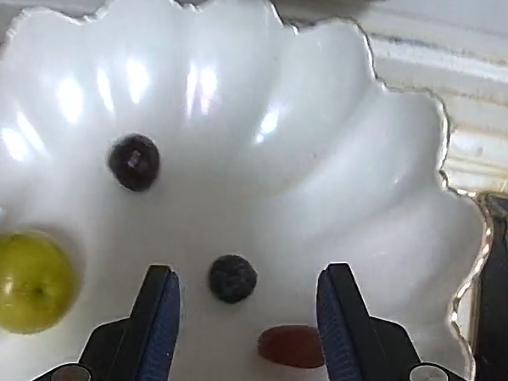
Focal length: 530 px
Input: left or right: which way does the small dark fruit at (134, 161) go to reach the fragile white bowl at (293, 165)?
Output: right
Input: Does the small dark fruit at (134, 161) measure narrower than 1 cm? (Y/N)
Output: N
